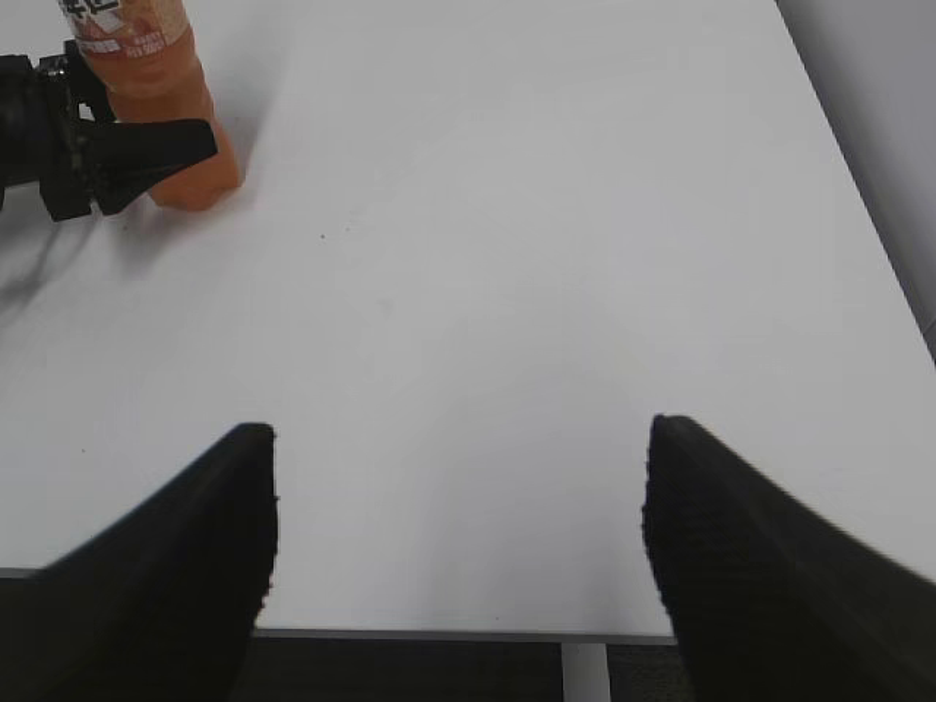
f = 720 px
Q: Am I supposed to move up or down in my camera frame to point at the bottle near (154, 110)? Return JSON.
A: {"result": "up"}
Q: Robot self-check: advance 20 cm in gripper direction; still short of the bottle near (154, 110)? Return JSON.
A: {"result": true}
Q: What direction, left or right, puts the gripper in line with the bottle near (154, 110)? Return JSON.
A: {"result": "left"}
